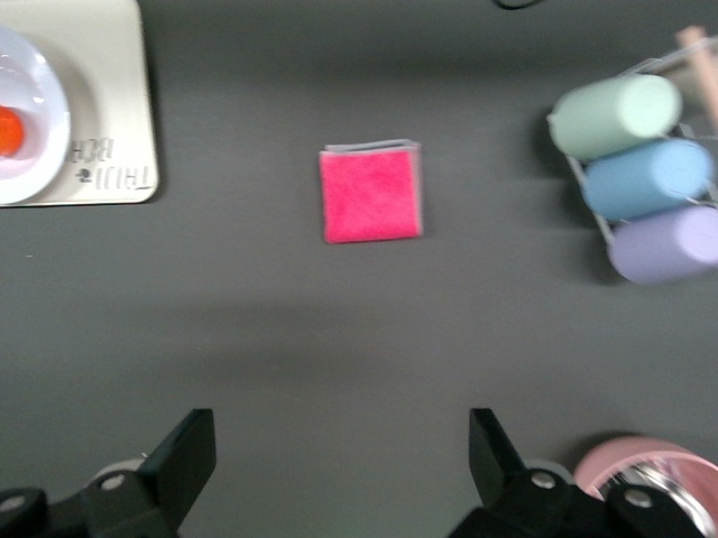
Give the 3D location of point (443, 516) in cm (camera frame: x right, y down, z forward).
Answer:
(12.0, 36.2, 63.5)

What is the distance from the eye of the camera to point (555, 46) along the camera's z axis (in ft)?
1.69

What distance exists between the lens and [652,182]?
1.277ft

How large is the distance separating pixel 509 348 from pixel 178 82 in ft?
1.83

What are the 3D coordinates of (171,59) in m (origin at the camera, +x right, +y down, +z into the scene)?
(-0.245, -0.270, 0.551)

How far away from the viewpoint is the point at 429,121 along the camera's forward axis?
540 millimetres

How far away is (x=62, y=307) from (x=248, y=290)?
11.07 inches

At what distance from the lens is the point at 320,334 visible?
601 millimetres

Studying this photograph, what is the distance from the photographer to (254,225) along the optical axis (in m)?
0.58

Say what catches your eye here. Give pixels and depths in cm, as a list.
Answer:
- orange [8, 131]: 55.9 cm
- plate [28, 168]: 58.8 cm

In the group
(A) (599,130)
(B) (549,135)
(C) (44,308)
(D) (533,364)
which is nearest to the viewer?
(A) (599,130)

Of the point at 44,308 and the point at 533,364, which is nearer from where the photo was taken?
the point at 533,364

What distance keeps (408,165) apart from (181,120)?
302 mm

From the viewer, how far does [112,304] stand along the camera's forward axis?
0.62 meters

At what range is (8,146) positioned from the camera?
568 millimetres

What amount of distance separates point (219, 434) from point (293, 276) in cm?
26.8

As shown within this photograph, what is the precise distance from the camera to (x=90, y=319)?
62.4 cm

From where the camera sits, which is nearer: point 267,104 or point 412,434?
point 267,104
